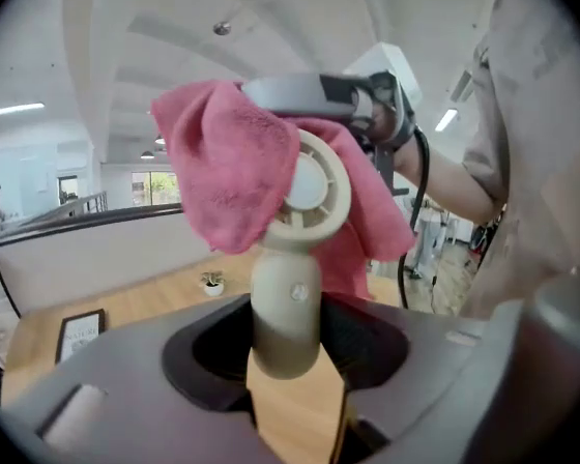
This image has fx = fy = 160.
distance camera the small cream fan @ (302, 205)
A rough figure will do. Tell me briefly.
Close to 75 mm.

distance camera the surface at (314, 84)
A rough figure will do. Tell me briefly.
Close to 72 mm.

distance camera the surface at (363, 96)
A rough figure will do. Tell me briefly.
Close to 87 mm.

